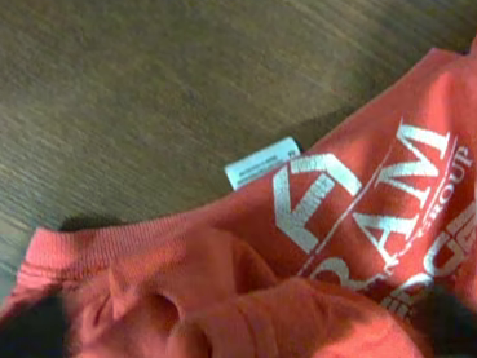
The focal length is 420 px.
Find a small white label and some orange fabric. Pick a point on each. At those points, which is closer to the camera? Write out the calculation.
Small white label: pixel (246, 169), depth ≈ 18.4 cm
Orange fabric: pixel (476, 189), depth ≈ 15.0 cm
Comparison: 15.0 < 18.4
Closer to the camera: orange fabric
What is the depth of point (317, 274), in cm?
16.0
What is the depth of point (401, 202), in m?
0.158
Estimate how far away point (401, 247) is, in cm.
15.9
